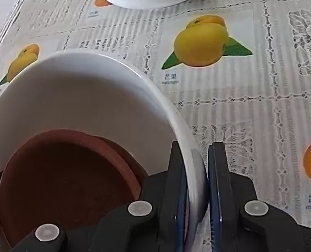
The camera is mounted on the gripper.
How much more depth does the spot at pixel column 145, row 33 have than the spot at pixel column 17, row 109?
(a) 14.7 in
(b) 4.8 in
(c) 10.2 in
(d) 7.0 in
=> d
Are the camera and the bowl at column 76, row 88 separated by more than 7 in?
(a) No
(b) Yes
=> a
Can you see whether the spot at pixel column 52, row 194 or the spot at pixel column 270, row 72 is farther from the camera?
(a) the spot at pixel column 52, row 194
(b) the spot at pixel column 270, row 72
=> b
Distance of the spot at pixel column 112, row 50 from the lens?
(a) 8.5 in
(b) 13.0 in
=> b
